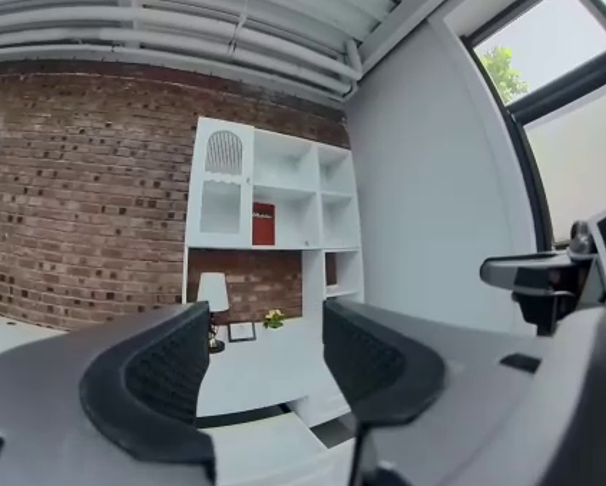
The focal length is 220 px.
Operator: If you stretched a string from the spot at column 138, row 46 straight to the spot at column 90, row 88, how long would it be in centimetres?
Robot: about 44.4 cm
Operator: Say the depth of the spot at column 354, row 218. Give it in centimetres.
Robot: about 138.1 cm
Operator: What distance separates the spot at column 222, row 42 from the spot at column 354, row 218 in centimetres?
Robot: about 150.4 cm
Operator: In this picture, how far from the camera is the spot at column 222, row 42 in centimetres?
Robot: about 99.5 cm
